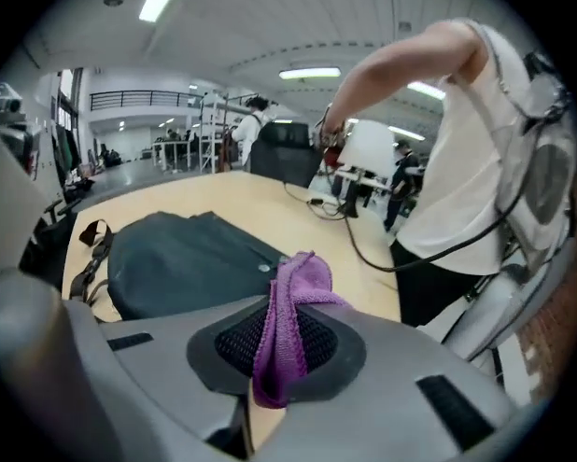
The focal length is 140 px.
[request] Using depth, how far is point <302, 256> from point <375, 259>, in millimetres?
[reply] ~319 mm
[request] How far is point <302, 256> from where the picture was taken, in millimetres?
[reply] ~118 mm
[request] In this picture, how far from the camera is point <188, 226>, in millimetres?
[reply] ~266 mm
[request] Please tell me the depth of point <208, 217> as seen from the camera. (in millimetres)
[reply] ~350 mm
